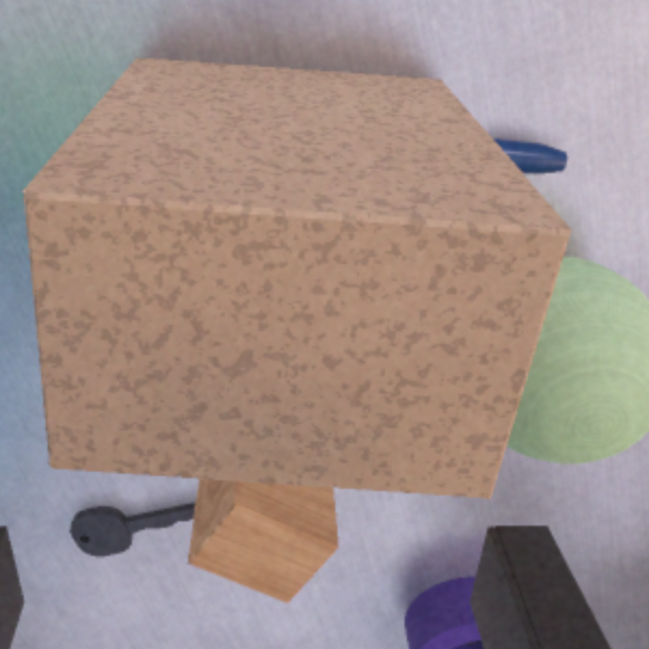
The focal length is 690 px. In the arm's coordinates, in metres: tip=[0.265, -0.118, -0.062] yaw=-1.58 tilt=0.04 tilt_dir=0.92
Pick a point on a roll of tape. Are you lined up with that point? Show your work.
Roll of tape: at (442, 630)
Spot straight below the gripper: (252, 458)
Error right in the image ≈ 0.068 m
Error up in the image ≈ -0.154 m
Image right, in the arm's axes = (cos(yaw), sin(yaw)) = (cos(-1.58), sin(-1.58)) = (-0.009, -1.000)
Image up, in the arm's axes = (-sin(yaw), cos(yaw)) = (1.000, -0.009)
Move = error right · image right + error up · image up = 0.068 · (-0.009, -1.000) + (-0.154) · (1.000, -0.009) = (-0.155, -0.067) m
New position = tip + move = (0.265, -0.118) + (-0.155, -0.067) = (0.110, -0.185) m
Distance to move = √((-0.155)² + (-0.067)²) = 0.169 m
Lined up (within 0.02 m)? 0.169 ≥ 0.02, so no
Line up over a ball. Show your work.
Ball: at (593, 368)
Spot straight below the gripper: (252, 458)
Error right in the image ≈ 0.078 m
Error up in the image ≈ -0.009 m, ignoring height (the point only appears above the landing spot because of the viewpoint)
Image right, in the arm's axes = (cos(yaw), sin(yaw)) = (cos(-1.58), sin(-1.58)) = (-0.009, -1.000)
Image up, in the arm's axes = (-sin(yaw), cos(yaw)) = (1.000, -0.009)
Move = error right · image right + error up · image up = 0.078 · (-0.009, -1.000) + (-0.009) · (1.000, -0.009) = (-0.010, -0.078) m
New position = tip + move = (0.265, -0.118) + (-0.010, -0.078) = (0.255, -0.196) m
Distance to move = √((-0.010)² + (-0.078)²) = 0.079 m
Lined up before moving (within 0.02 m)? 0.079 ≥ 0.02, so no
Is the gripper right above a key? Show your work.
Key: at (120, 528)
Spot straight below the gripper: (252, 458)
Error right in the image ≈ -0.052 m
Error up in the image ≈ -0.122 m
Image right, in the arm's axes = (cos(yaw), sin(yaw)) = (cos(-1.58), sin(-1.58)) = (-0.009, -1.000)
Image up, in the arm's axes = (-sin(yaw), cos(yaw)) = (1.000, -0.009)
Move = error right · image right + error up · image up = -0.052 · (-0.009, -1.000) + (-0.122) · (1.000, -0.009) = (-0.122, 0.053) m
New position = tip + move = (0.265, -0.118) + (-0.122, 0.053) = (0.143, -0.065) m
Distance to move = √((-0.122)² + 0.053²) = 0.133 m
Lined up (within 0.02 m)? 0.133 ≥ 0.02, so no
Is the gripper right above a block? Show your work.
Block: at (262, 533)
Spot straight below the gripper: (252, 458)
Error right in the image ≈ 0.002 m
Error up in the image ≈ -0.080 m
Image right, in the arm's axes = (cos(yaw), sin(yaw)) = (cos(-1.58), sin(-1.58)) = (-0.009, -1.000)
Image up, in the arm's axes = (-sin(yaw), cos(yaw)) = (1.000, -0.009)
Move = error right · image right + error up · image up = 0.002 · (-0.009, -1.000) + (-0.080) · (1.000, -0.009) = (-0.080, -0.001) m
New position = tip + move = (0.265, -0.118) + (-0.080, -0.001) = (0.185, -0.119) m
Distance to move = √((-0.080)² + (-0.001)²) = 0.080 m
Lined up (within 0.02 m)? 0.080 ≥ 0.02, so no
